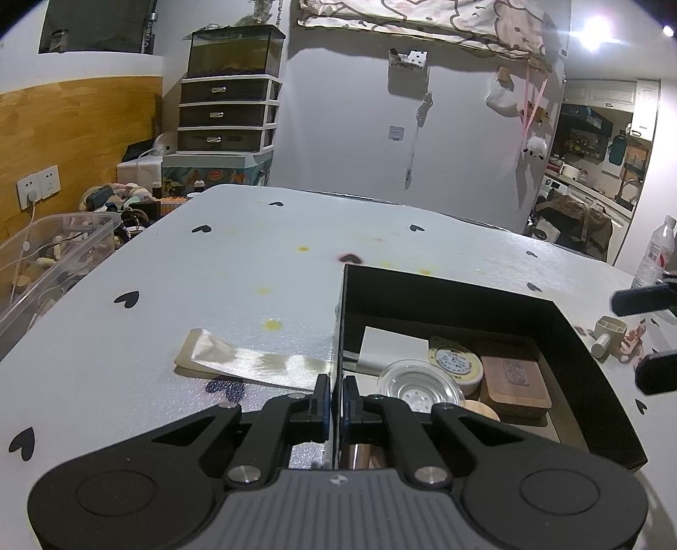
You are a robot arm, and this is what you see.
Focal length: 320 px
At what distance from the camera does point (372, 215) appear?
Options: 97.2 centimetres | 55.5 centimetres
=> 55.5 centimetres
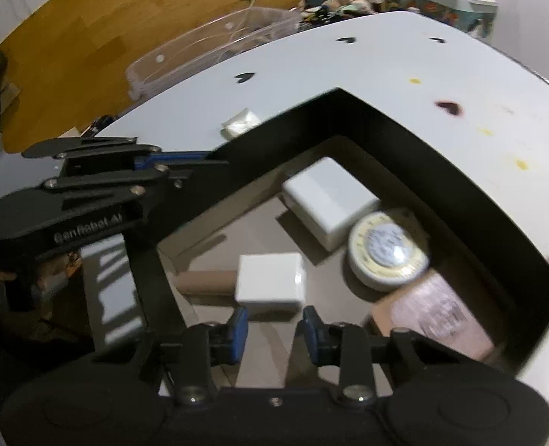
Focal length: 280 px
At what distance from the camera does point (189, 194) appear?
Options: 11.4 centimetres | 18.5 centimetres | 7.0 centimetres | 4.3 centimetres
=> 18.5 centimetres
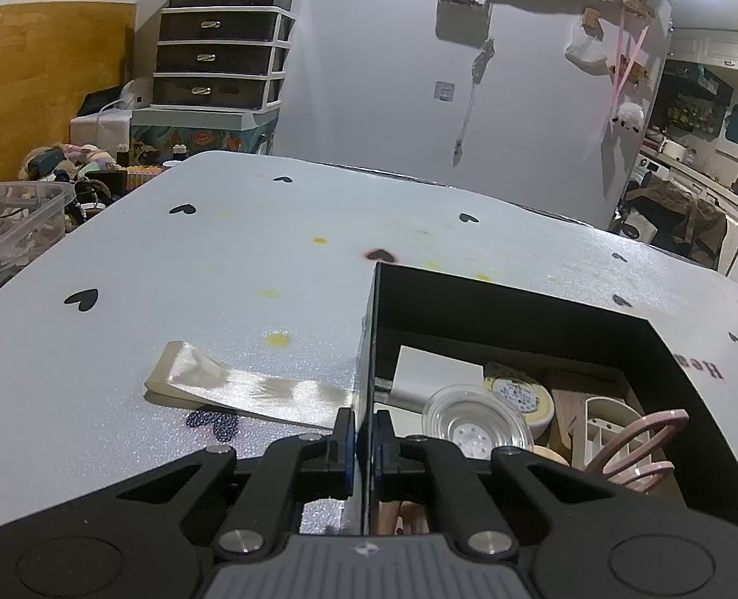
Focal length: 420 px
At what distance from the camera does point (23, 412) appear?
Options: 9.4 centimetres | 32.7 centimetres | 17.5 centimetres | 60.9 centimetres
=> 17.5 centimetres
